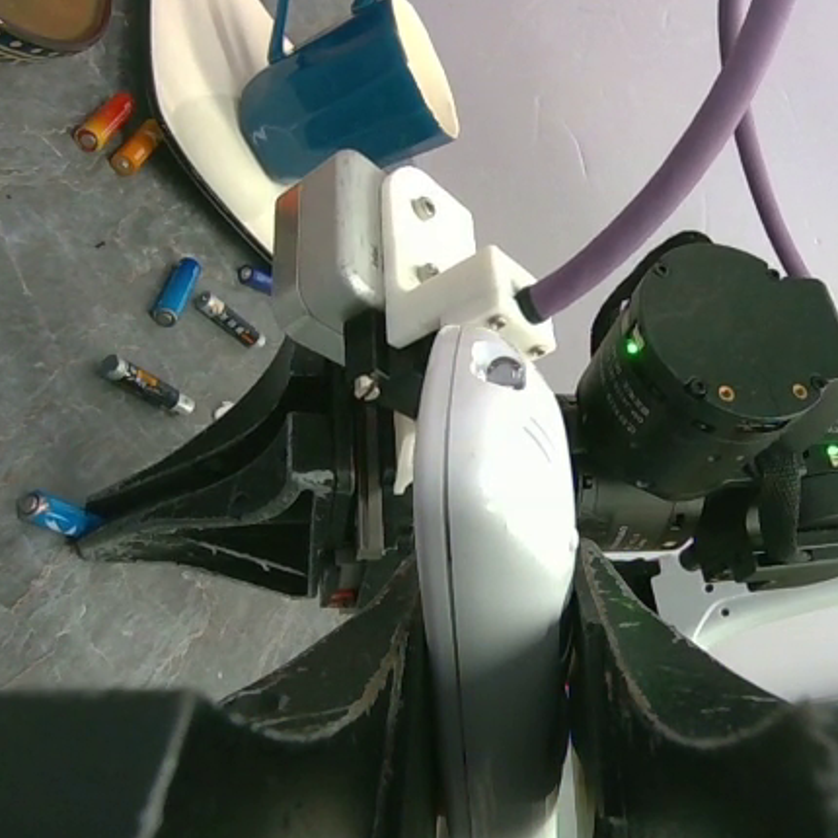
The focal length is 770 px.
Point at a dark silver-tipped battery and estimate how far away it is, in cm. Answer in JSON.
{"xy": [123, 373], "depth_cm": 29.8}
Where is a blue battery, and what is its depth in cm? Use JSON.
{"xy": [180, 285], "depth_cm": 34.8}
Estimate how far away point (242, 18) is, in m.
0.48
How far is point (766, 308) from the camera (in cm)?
20.3
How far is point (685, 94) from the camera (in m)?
0.77
